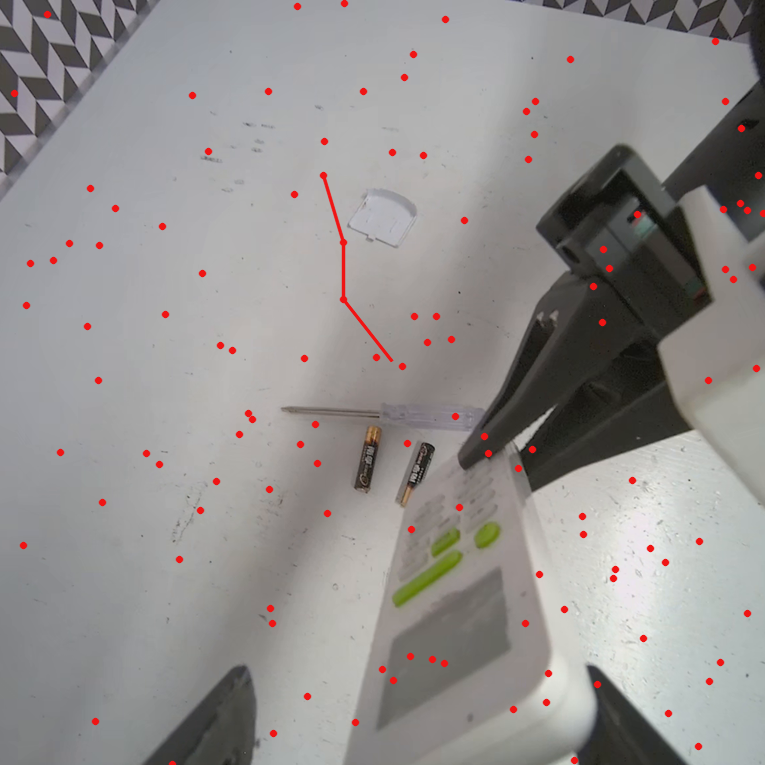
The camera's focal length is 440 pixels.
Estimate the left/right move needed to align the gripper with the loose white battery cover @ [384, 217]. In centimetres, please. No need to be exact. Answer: left by 1 cm
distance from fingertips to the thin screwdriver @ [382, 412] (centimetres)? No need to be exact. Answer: 23 cm
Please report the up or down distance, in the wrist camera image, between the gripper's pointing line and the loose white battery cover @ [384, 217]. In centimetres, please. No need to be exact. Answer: up by 7 cm
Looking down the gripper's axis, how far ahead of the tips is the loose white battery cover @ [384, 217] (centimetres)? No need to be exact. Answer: 36 cm
